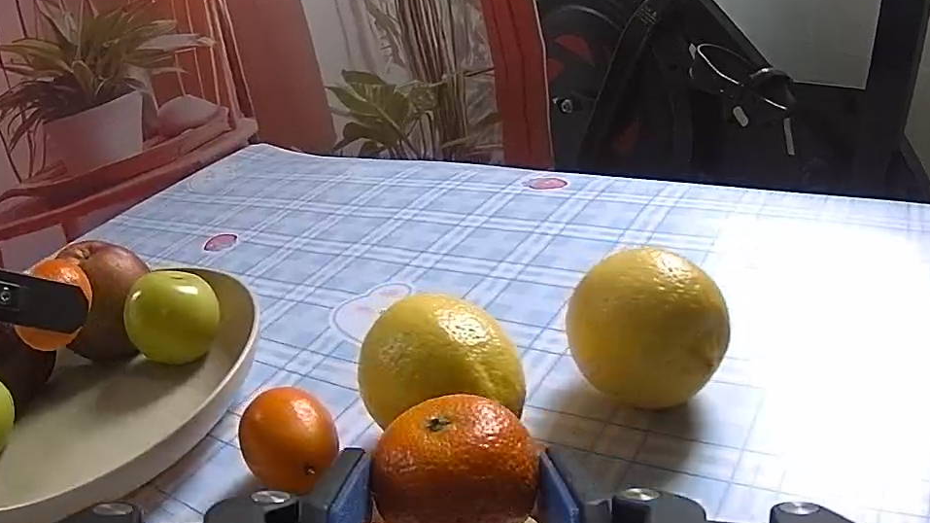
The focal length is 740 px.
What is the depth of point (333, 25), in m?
1.017
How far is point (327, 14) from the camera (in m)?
1.006
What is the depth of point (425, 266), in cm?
39.9
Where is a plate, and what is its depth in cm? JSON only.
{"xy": [106, 426], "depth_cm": 30.8}
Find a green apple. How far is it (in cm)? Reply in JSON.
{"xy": [171, 307], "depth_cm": 32.4}
